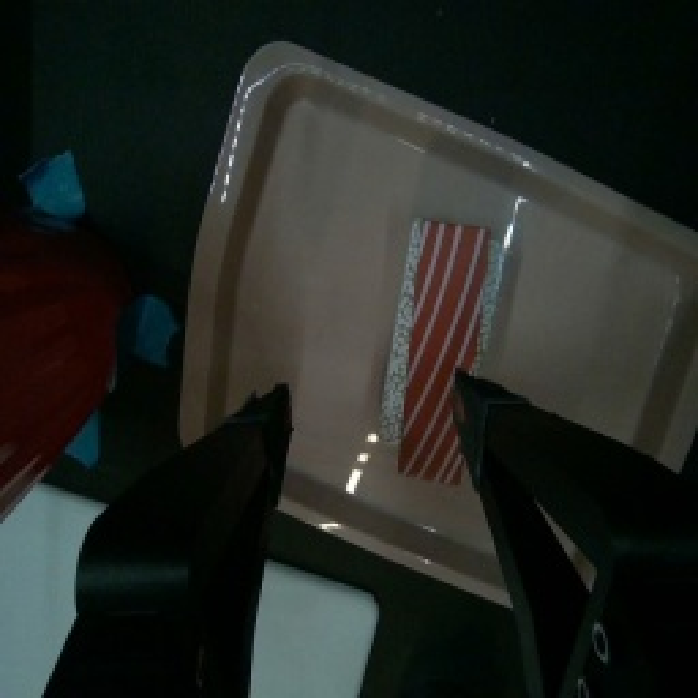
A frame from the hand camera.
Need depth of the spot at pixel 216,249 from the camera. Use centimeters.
20.2cm
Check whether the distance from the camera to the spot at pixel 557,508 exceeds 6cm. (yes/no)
yes
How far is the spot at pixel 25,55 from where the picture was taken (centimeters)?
20.8cm
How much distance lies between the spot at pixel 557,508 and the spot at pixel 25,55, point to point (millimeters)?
269mm
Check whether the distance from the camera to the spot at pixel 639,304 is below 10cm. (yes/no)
no
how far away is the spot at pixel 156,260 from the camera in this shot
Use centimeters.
21.9cm
